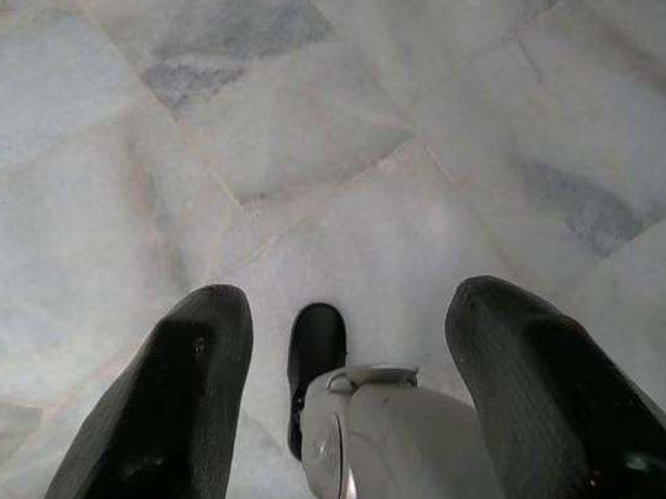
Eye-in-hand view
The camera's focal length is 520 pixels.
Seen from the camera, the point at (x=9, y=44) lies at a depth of 68.0 cm.
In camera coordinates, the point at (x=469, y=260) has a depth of 68.5 cm.
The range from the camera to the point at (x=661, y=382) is 68.6 cm.
